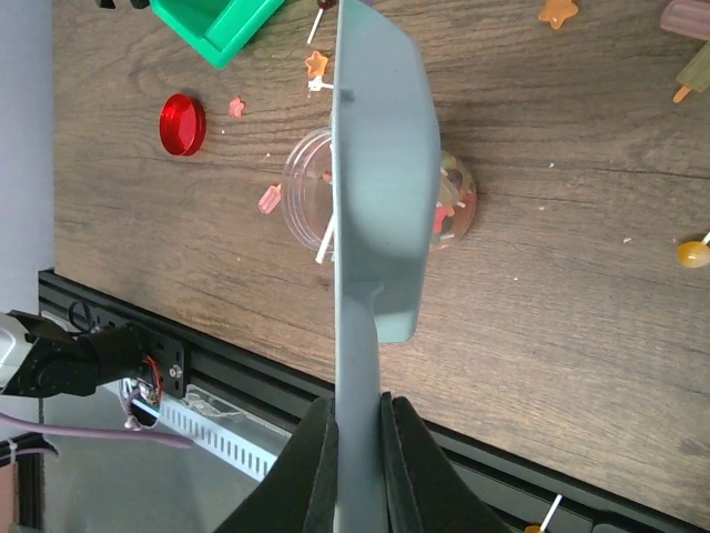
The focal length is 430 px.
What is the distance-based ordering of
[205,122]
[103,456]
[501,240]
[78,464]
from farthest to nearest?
1. [78,464]
2. [103,456]
3. [205,122]
4. [501,240]

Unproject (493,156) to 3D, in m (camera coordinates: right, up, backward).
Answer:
(0.095, 0.075, -0.293)

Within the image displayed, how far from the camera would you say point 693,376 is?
24.1 cm

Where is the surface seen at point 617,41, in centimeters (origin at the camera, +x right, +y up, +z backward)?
(15.4, 13.0, -24.8)

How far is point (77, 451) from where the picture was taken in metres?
0.684

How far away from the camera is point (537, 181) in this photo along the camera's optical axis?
27.8 cm

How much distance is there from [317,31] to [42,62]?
55.1 centimetres

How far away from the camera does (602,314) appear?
26.4cm

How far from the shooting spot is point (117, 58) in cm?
53.4

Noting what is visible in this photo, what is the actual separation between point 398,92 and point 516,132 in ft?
0.696

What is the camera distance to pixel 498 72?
286mm

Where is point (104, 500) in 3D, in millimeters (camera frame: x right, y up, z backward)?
(-372, -351, -643)

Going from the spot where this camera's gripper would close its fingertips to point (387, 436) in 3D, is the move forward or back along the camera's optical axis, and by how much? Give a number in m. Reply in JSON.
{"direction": "back", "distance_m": 0.020}

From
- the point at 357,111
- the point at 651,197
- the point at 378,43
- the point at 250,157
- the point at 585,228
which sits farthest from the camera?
the point at 250,157

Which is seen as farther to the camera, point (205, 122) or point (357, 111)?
point (205, 122)

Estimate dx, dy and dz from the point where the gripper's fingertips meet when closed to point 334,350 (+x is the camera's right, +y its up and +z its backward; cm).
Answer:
(-1.8, -4.0, -28.8)

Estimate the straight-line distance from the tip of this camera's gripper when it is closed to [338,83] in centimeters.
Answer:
7.6

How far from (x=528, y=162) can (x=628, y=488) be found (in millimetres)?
212

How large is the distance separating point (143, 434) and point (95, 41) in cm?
50.3

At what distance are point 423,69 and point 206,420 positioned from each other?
0.473m

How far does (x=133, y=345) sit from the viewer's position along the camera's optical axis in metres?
0.515

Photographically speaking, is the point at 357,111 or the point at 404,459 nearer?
the point at 404,459

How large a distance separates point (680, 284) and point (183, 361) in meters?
0.461

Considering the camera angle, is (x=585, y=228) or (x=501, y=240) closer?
(x=585, y=228)

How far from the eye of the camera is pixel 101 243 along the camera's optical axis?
1.936ft

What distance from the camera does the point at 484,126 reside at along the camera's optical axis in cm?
29.5

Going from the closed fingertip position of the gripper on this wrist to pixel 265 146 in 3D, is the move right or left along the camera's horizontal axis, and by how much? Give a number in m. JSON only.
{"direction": "left", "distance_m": 0.084}
